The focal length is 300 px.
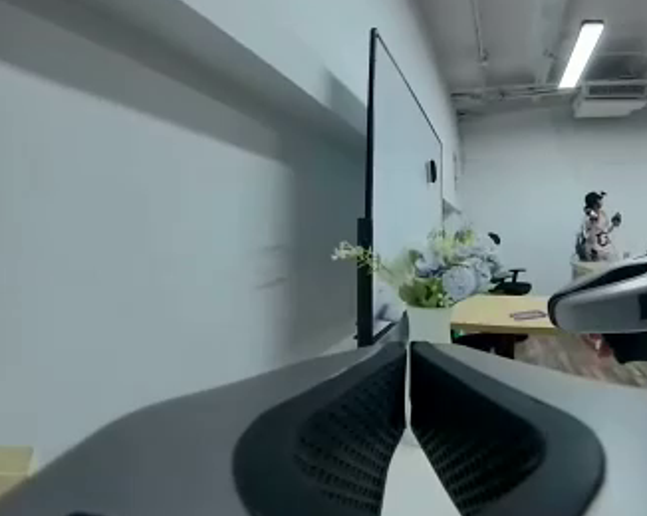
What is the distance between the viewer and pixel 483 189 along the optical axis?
430.4 centimetres

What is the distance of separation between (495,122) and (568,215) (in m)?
2.01

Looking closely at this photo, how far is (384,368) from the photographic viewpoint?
9.9cm

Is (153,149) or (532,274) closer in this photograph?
(153,149)

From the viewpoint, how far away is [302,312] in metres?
1.10

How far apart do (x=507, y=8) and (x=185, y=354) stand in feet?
11.86

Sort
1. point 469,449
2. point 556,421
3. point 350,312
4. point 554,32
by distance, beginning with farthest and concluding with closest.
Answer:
point 554,32, point 350,312, point 469,449, point 556,421

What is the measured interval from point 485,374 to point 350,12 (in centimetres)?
132.5

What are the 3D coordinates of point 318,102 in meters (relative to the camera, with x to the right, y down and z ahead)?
(-0.032, -0.457, 0.820)

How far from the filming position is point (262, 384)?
8.9 centimetres

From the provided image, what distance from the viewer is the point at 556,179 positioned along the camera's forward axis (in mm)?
3613

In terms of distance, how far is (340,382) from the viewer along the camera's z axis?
3.44 inches

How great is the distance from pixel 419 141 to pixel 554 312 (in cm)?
126.6

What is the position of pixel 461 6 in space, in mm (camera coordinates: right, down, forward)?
(1210, -2388, 1994)

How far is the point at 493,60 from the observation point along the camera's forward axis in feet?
9.22

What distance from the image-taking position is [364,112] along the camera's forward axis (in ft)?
3.57

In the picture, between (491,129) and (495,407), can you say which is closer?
(495,407)

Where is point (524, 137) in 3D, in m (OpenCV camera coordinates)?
(3.220, -1.875, 3.821)

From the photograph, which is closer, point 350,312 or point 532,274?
point 350,312

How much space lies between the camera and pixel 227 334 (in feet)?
2.67

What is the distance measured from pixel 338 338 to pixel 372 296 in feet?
2.02

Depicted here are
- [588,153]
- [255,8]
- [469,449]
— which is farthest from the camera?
[588,153]

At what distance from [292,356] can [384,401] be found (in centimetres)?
101.2
